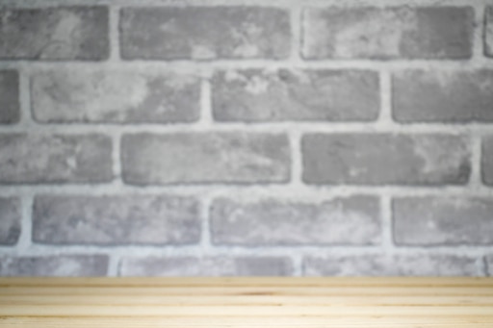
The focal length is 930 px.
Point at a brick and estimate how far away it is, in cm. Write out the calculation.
Pixel: (392, 265)
Endpoints: (305, 265), (479, 265)
Span in pixels = 479 - 305 = 174 px
Real span: about 20.5 cm
Distance = focal length * real span / span in pixels = 930 * 20.5 / 174 = 109.6 cm
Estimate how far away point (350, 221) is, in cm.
109.4
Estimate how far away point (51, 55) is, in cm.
109.6
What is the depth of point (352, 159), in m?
1.089
